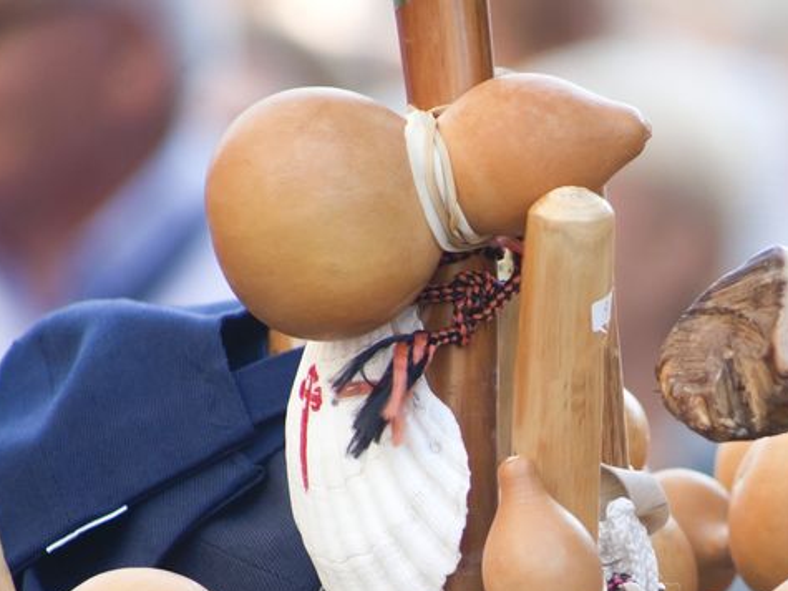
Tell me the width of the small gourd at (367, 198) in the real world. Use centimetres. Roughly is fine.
~6 cm

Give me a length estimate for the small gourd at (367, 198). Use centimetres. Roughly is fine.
~13 cm

